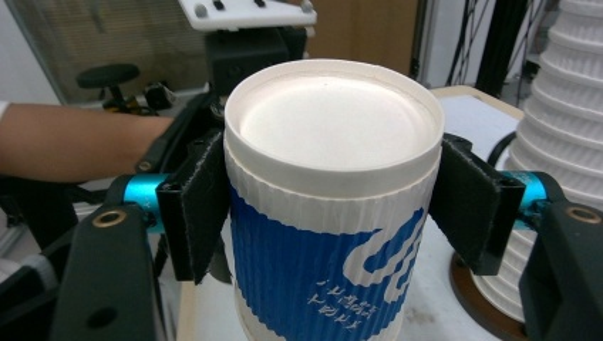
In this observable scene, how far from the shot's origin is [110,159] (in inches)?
12.27

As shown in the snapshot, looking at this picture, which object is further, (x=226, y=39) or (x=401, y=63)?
(x=401, y=63)

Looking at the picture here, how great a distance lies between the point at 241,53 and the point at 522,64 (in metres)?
2.79

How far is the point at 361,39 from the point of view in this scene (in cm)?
182.4

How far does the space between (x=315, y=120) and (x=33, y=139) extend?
1.138ft

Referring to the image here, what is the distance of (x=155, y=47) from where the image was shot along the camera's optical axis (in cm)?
225.1

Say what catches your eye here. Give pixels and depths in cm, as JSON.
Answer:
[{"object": "cup", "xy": [330, 235], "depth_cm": 7.2}]

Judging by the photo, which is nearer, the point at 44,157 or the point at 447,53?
the point at 44,157

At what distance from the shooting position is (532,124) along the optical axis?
6.84 inches

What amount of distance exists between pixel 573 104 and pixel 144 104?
103.84 inches

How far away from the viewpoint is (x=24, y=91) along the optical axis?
80.83 inches

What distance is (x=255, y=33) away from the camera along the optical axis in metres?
0.17

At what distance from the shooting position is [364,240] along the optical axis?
0.07 m

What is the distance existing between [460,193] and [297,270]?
48mm

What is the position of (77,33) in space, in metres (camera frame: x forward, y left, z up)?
(2.037, 1.487, 0.907)

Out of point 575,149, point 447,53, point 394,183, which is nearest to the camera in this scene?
point 394,183

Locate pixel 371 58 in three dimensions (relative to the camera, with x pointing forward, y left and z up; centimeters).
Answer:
(189.3, -43.2, 68.1)

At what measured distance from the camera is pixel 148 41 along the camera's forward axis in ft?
7.25
